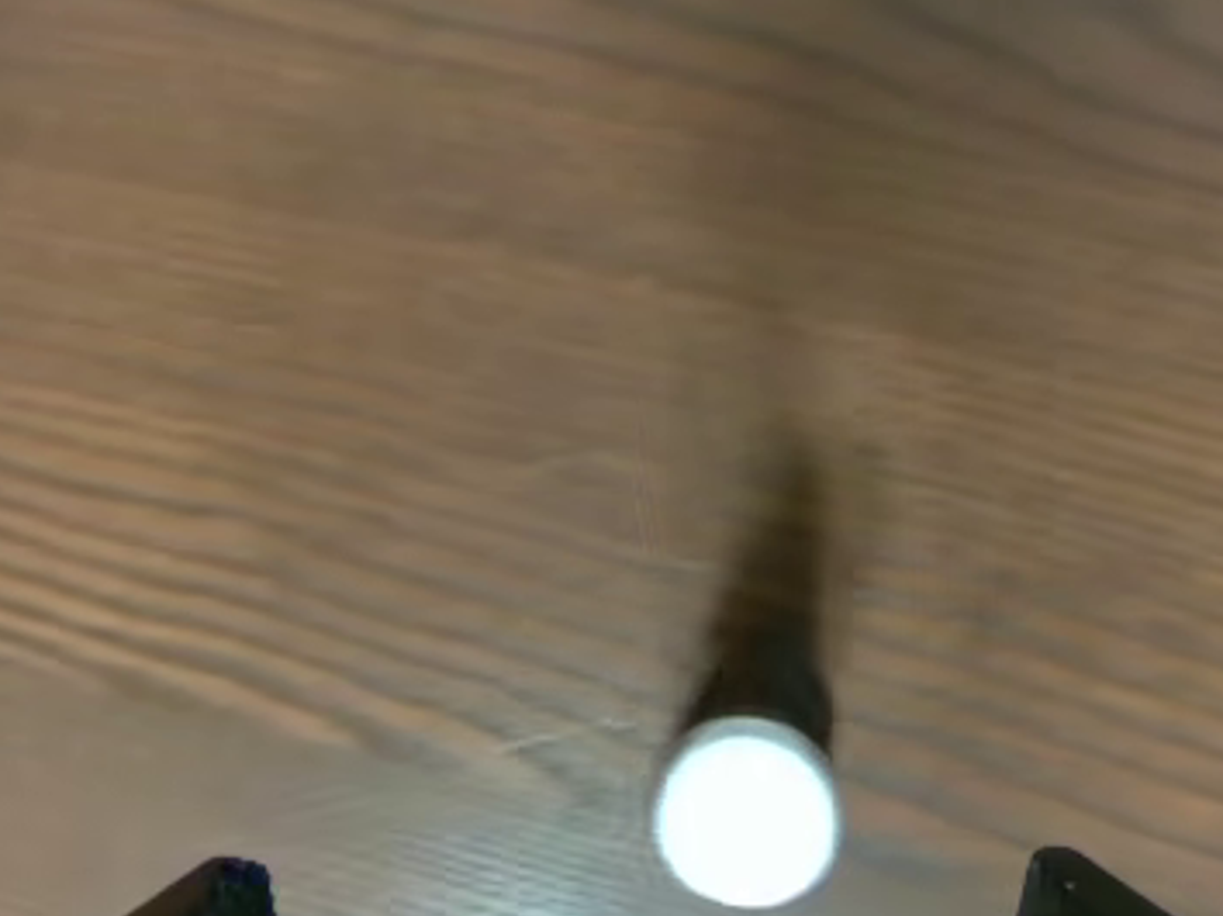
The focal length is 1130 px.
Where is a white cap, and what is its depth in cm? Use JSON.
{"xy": [744, 789], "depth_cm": 19.0}
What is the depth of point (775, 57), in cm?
30.6
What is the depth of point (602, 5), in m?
0.311
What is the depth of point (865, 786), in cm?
29.8
